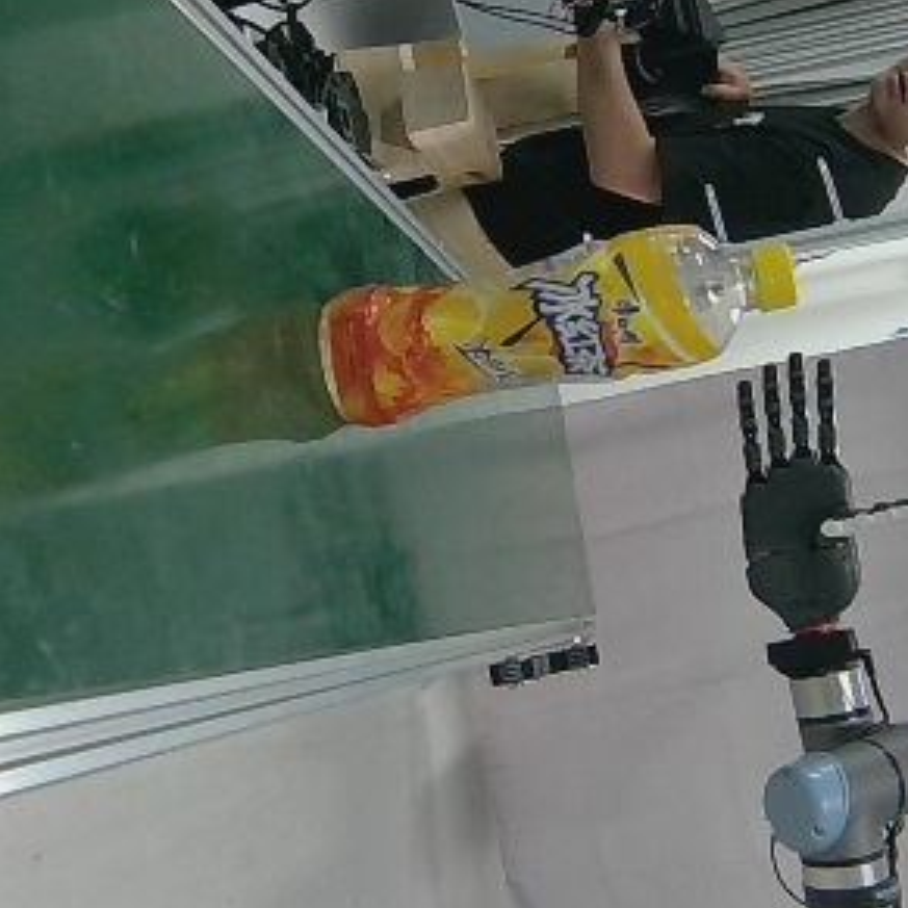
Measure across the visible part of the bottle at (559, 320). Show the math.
True span ≈ 5.9 cm
Endpoints: (548, 261), (571, 380)
Apparent span = √((571 - 548)² + (380 - 261)²) = 121 px
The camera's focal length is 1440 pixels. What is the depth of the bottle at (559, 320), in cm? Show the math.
Depth = focal length · true span / apparent span = 1440 · 5.9 / 121 = 70.2 cm
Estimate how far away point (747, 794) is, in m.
1.71
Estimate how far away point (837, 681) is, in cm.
137.9
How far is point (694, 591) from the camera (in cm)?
176.1
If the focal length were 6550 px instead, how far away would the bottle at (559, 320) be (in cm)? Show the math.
Depth = focal length · true span / apparent span = 6550 · 5.9 / 121 = 319.4 cm
